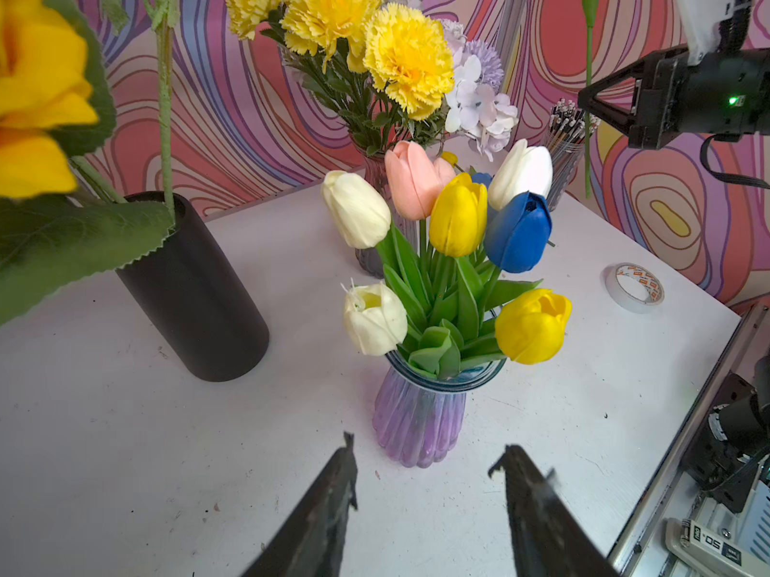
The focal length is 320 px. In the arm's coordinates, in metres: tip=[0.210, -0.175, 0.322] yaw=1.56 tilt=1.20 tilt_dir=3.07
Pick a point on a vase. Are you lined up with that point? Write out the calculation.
Vase: pixel (183, 283)
Spot straight below the gripper: (383, 552)
Offset right in the image ≈ -0.201 m
Offset up in the image ≈ 0.168 m
Image right, in the arm's axes = (cos(yaw), sin(yaw)) = (cos(1.56), sin(1.56)) = (0.011, 1.000)
Image up, in the arm's axes = (-sin(yaw), cos(yaw)) = (-1.000, 0.011)
Move = offset right × image right + offset up × image up = -0.201 × (0.011, 1.000) + 0.168 × (-1.000, 0.011) = (-0.170, -0.199) m
New position = tip + move = (0.210, -0.175) + (-0.170, -0.199) = (0.040, -0.374) m
Distance to move = √((-0.170)² + (-0.199)²) = 0.262 m
Lined up (within 0.02 m)? 0.262 ≥ 0.02, so no
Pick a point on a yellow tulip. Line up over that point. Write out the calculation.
Yellow tulip: pixel (532, 319)
Spot straight below the gripper: (383, 552)
Offset right in the image ≈ 0.053 m
Offset up in the image ≈ 0.066 m
Image right, in the arm's axes = (cos(yaw), sin(yaw)) = (cos(1.56), sin(1.56)) = (0.011, 1.000)
Image up, in the arm's axes = (-sin(yaw), cos(yaw)) = (-1.000, 0.011)
Move = offset right × image right + offset up × image up = 0.053 × (0.011, 1.000) + 0.066 × (-1.000, 0.011) = (-0.065, 0.054) m
New position = tip + move = (0.210, -0.175) + (-0.065, 0.054) = (0.145, -0.121) m
Distance to move = √((-0.065)² + 0.054²) = 0.085 m
Lined up before the move (within 0.02 m)? 0.085 ≥ 0.02, so no
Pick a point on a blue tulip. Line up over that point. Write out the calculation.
Blue tulip: pixel (517, 237)
Spot straight below the gripper: (383, 552)
Offset right in the image ≈ 0.047 m
Offset up in the image ≈ 0.101 m
Image right, in the arm's axes = (cos(yaw), sin(yaw)) = (cos(1.56), sin(1.56)) = (0.011, 1.000)
Image up, in the arm's axes = (-sin(yaw), cos(yaw)) = (-1.000, 0.011)
Move = offset right × image right + offset up × image up = 0.047 × (0.011, 1.000) + 0.101 × (-1.000, 0.011) = (-0.100, 0.048) m
New position = tip + move = (0.210, -0.175) + (-0.100, 0.048) = (0.110, -0.127) m
Distance to move = √((-0.100)² + 0.048²) = 0.111 m
Lined up before the move (within 0.02 m)? 0.111 ≥ 0.02, so no
